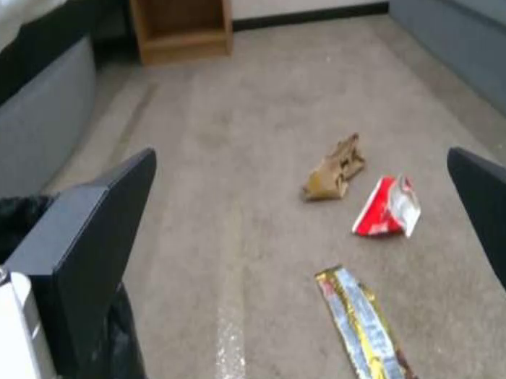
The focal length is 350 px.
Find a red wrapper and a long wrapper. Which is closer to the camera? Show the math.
Red wrapper: pixel (389, 208), depth ≈ 66.6 cm
Long wrapper: pixel (363, 326), depth ≈ 52.3 cm
Comparison: 52.3 < 66.6
Closer to the camera: long wrapper
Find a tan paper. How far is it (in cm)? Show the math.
Position in the image: (335, 169)
Edge pixels: (312, 201), (358, 148)
Apparent size = √((358 − 312)² + (201 − 148)²) = 70 px
Physical size ≈ 16.1 cm
Depth = focal length × physical size / apparent size = 350 × 16.1 / 70 = 80.5 cm
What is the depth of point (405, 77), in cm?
123.0
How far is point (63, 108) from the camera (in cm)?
99.0
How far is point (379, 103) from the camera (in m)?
1.096
